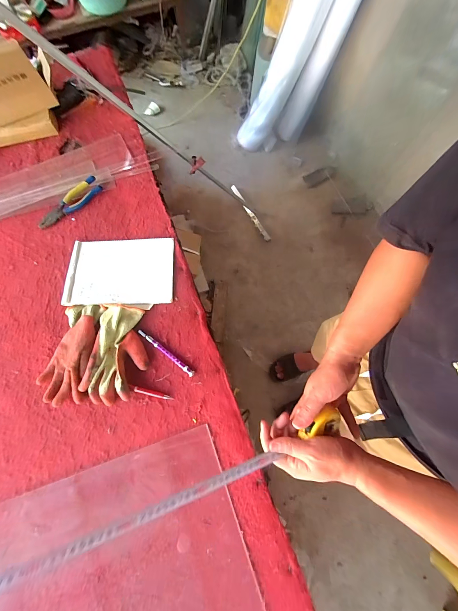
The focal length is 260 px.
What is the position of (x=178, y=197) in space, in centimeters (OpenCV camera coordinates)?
(-33.5, -72.1, 173.8)

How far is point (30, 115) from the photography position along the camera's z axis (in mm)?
764

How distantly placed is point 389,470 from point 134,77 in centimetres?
292.2

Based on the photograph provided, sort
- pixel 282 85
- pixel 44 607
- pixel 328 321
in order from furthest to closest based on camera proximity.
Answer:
1. pixel 282 85
2. pixel 328 321
3. pixel 44 607

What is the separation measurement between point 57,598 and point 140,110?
262.4 cm

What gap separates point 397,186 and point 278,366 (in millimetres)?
1480

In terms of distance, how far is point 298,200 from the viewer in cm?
175.8

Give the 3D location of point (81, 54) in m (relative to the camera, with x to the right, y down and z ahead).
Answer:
(-0.511, -0.869, 0.904)

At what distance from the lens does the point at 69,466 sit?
0.555 metres

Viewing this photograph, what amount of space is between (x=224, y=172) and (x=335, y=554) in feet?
7.266

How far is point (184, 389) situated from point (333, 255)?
4.479 feet

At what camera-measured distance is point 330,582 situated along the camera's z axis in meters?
1.155

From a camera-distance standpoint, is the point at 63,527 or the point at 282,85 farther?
the point at 282,85

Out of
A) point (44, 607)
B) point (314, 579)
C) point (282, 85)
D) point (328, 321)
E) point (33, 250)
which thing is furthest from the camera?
point (282, 85)

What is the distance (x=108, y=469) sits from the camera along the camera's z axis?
552 millimetres

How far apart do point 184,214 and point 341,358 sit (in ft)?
5.000

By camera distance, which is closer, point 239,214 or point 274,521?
point 274,521

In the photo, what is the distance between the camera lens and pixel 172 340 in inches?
24.29

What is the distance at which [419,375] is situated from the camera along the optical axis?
335 millimetres

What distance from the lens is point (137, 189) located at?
0.741m

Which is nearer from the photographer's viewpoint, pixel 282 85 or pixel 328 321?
pixel 328 321

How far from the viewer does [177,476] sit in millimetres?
542

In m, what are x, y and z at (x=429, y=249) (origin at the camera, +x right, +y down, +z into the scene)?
(0.285, -0.080, 0.371)
